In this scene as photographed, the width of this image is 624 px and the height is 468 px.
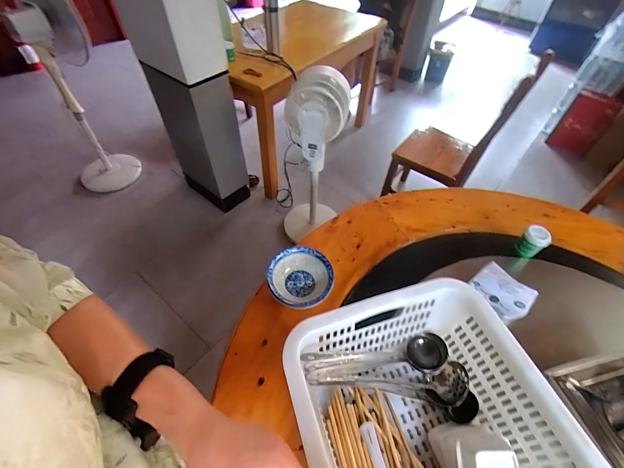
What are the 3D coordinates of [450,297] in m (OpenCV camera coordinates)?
(0.253, 0.116, 0.558)

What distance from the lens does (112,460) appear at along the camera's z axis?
10.61 inches

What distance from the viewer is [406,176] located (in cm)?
207.4

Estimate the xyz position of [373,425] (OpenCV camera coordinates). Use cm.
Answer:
(10.8, 33.5, 53.5)

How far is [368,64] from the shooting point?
93.62 inches

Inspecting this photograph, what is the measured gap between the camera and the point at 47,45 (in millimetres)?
1555

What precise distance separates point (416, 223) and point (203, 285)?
3.989 feet

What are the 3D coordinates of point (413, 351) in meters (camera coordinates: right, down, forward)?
(0.202, 0.236, 0.612)

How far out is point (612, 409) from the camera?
542mm

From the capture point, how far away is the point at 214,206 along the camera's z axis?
199.7 cm

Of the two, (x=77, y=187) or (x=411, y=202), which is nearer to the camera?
(x=411, y=202)

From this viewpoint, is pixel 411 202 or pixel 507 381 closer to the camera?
pixel 507 381

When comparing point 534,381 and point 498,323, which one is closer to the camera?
point 534,381

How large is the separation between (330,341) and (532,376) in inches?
12.40

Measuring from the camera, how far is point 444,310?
0.583 metres

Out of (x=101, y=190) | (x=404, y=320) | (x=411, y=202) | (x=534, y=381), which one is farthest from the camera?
(x=101, y=190)

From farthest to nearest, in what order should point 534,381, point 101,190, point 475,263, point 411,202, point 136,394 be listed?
point 101,190 > point 411,202 > point 475,263 > point 534,381 > point 136,394

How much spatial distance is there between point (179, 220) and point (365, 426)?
6.050 feet

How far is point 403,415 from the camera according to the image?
57.4cm

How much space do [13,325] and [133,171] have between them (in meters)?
2.348

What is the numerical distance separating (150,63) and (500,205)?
1628 millimetres

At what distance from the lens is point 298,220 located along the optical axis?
1.929 metres

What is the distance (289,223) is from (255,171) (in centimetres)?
51.0
